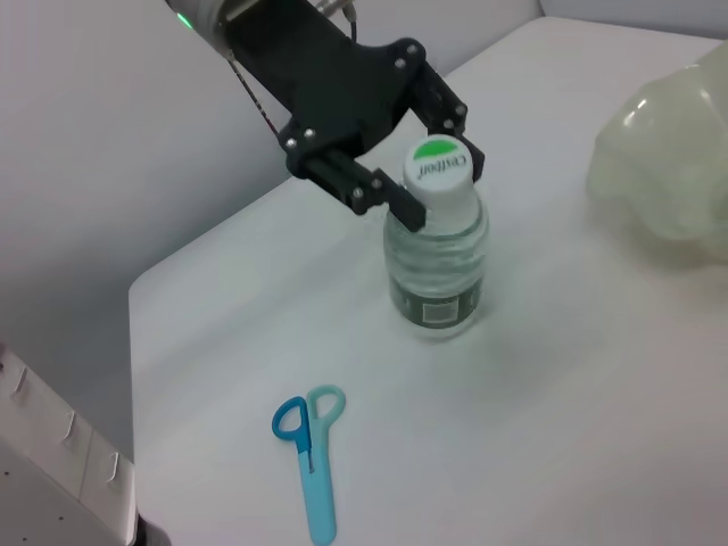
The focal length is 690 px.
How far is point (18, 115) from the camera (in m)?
0.72
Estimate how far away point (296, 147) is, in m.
0.34
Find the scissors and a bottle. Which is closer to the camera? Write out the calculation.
Scissors: pixel (309, 437), depth ~ 45.0 cm
Bottle: pixel (433, 262), depth ~ 38.9 cm
Compare the depths: 38.9 < 45.0
Closer to the camera: bottle
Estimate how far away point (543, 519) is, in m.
0.33
